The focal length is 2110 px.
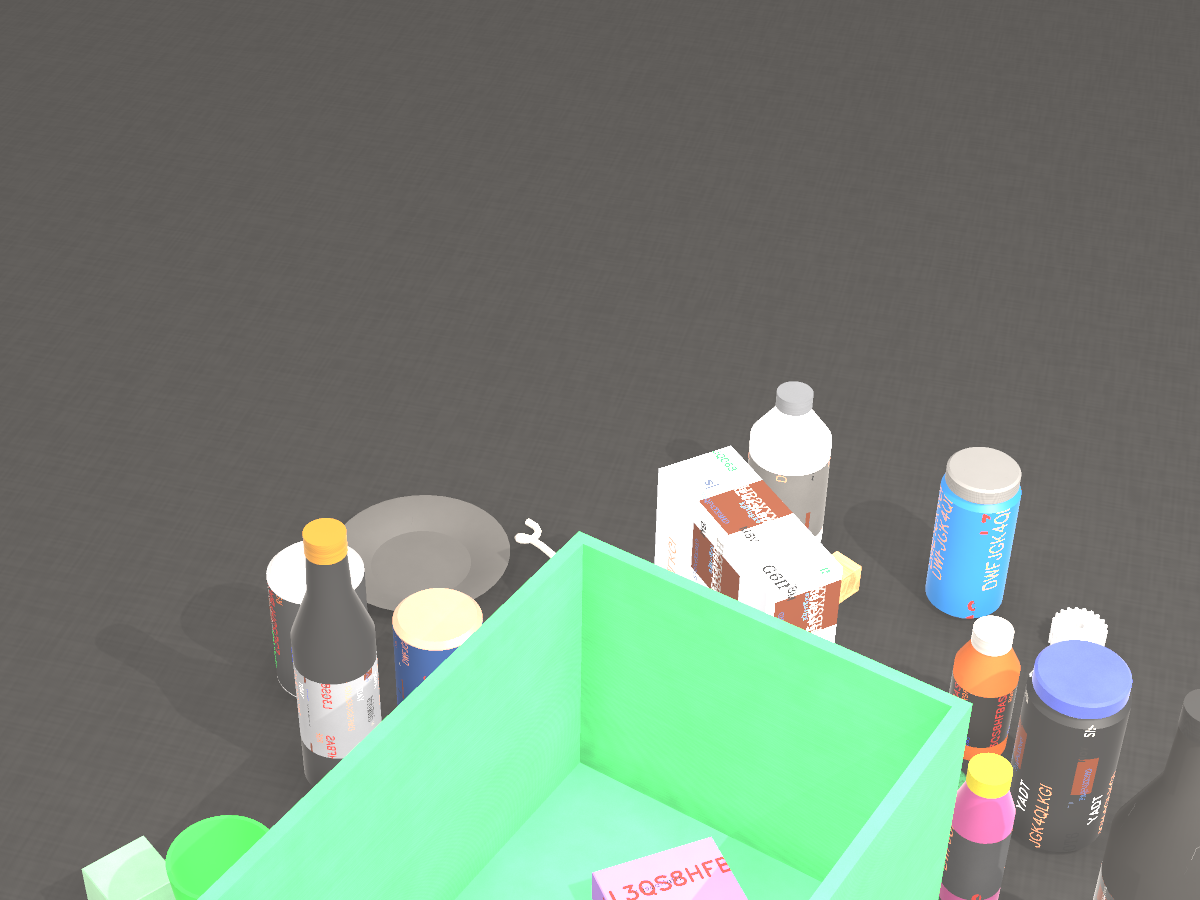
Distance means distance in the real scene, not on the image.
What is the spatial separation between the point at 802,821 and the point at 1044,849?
0.187 meters

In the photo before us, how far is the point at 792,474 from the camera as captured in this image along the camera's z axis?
172.2 cm

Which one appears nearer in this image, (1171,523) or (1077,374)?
(1171,523)

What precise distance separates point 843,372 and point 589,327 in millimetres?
250

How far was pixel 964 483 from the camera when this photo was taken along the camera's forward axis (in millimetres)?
1643

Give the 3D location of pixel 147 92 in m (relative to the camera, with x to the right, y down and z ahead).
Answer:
(-0.515, -0.407, 2.396)

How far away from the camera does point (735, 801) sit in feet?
4.940

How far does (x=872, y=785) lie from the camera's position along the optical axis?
4.641ft

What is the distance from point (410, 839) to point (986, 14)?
1.555 metres

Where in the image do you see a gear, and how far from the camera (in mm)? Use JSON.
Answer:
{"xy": [1078, 627], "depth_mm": 1693}

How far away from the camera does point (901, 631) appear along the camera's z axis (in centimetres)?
171.0

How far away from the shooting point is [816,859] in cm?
148.9

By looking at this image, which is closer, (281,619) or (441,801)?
(441,801)

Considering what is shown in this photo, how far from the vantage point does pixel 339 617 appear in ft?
4.809

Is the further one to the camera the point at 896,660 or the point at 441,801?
the point at 896,660

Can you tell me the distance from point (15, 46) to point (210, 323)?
2.116ft

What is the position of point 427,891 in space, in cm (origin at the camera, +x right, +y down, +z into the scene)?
(-11.8, 30.1, 143.8)

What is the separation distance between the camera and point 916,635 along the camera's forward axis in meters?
1.706
